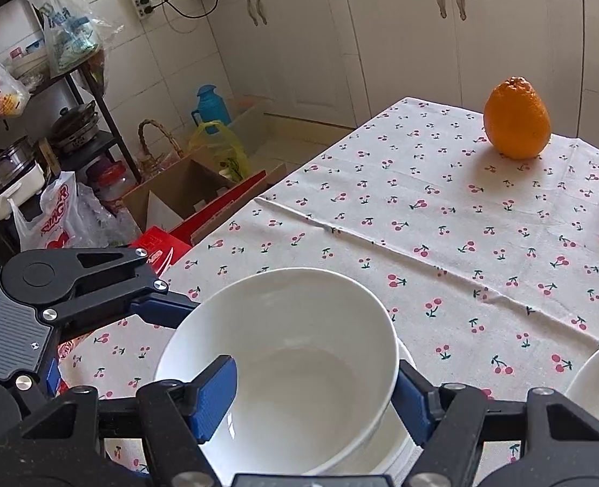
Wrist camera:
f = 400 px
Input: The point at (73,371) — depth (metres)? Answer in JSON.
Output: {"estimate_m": 0.339}
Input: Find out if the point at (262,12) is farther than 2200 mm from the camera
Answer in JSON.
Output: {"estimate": false}
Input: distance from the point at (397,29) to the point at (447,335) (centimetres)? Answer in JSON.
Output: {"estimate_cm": 112.7}
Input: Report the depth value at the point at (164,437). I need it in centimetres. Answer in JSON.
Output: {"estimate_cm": 7.0}
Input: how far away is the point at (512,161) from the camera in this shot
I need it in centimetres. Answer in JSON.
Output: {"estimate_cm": 41.6}
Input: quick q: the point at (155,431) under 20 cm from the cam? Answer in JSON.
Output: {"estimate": true}
